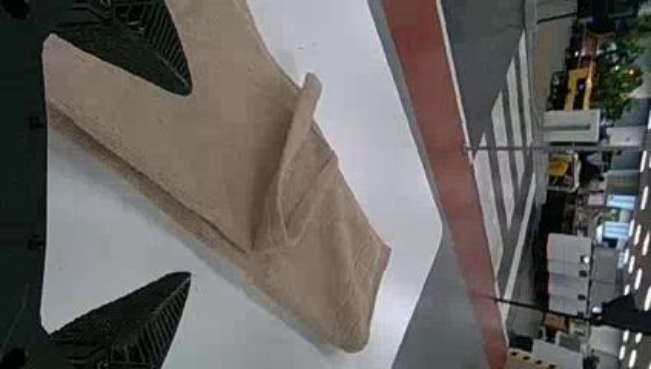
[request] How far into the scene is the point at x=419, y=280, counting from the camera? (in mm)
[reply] 652 millimeters.
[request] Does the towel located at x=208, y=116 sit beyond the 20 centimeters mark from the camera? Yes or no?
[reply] Yes.
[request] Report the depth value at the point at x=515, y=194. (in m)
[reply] 5.049 meters.
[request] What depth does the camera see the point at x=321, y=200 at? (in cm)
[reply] 38.9 centimeters.
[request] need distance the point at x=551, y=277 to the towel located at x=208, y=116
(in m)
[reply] 8.058 meters.
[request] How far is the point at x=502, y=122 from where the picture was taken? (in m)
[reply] 4.255 meters.
